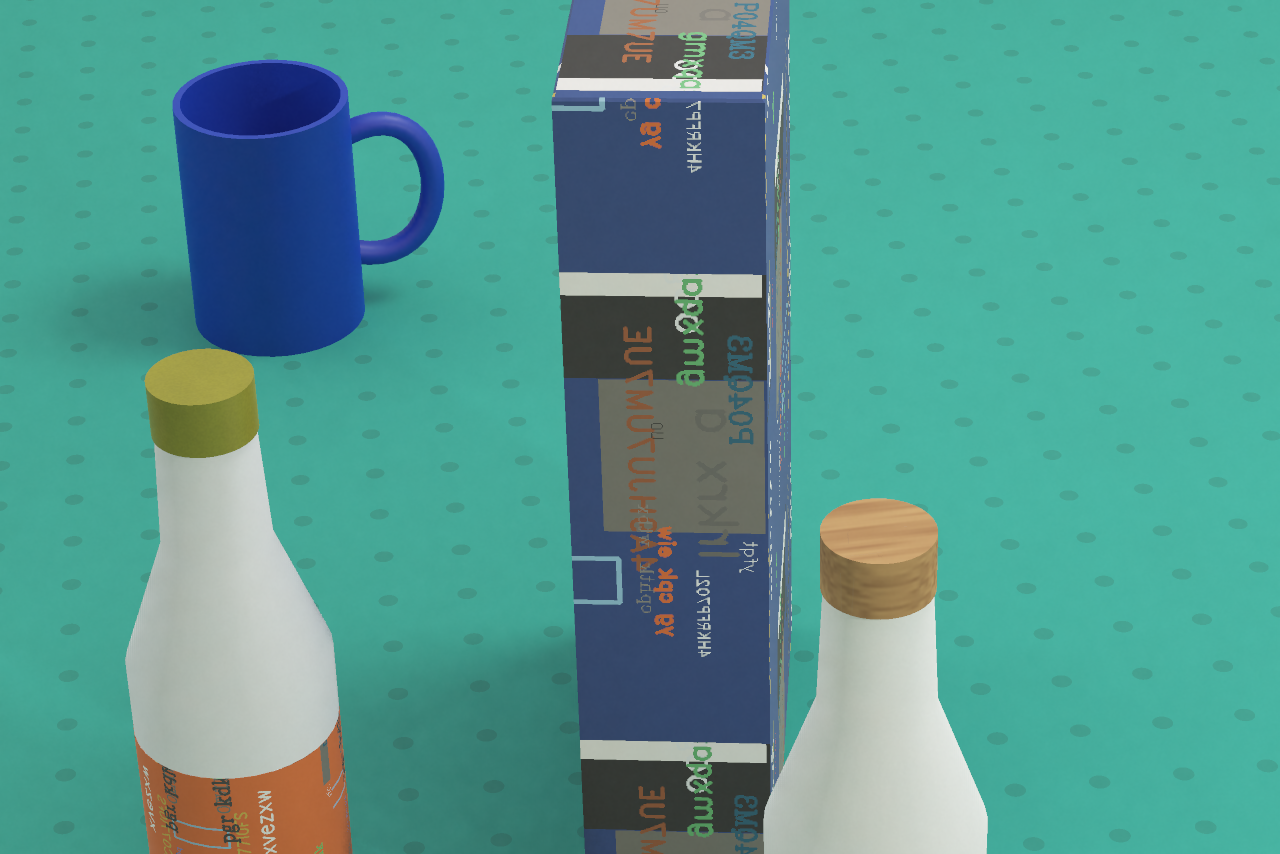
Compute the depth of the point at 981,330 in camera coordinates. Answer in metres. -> 1.421
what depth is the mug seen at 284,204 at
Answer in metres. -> 1.383
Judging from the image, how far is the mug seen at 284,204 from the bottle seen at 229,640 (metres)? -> 0.431
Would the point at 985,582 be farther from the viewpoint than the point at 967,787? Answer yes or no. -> yes
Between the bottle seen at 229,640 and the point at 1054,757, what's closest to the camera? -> bottle seen at 229,640
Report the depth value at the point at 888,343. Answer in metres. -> 1.414
